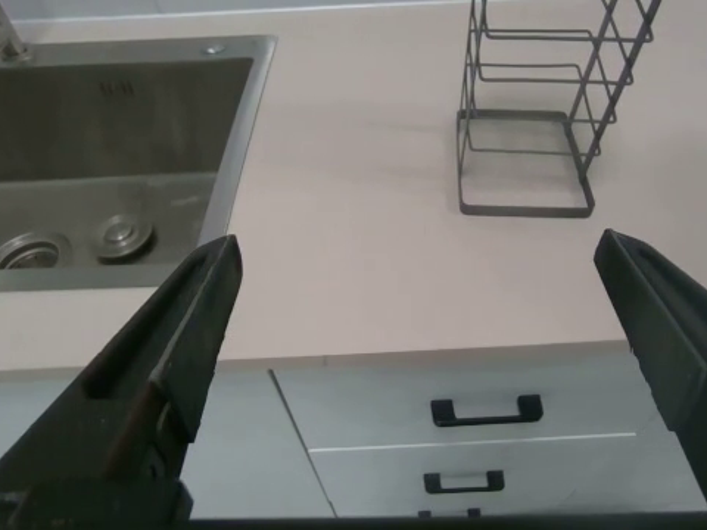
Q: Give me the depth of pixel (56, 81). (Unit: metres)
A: 0.628 metres from the camera.
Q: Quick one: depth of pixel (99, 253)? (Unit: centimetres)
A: It's roughly 61.5 centimetres from the lens.
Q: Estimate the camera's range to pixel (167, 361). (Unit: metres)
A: Its depth is about 0.087 metres.
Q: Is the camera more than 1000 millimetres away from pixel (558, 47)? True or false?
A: False.
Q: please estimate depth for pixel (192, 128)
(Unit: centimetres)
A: About 66.3 centimetres.
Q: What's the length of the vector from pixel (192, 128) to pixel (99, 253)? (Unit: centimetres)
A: Best guess: 20.2 centimetres.
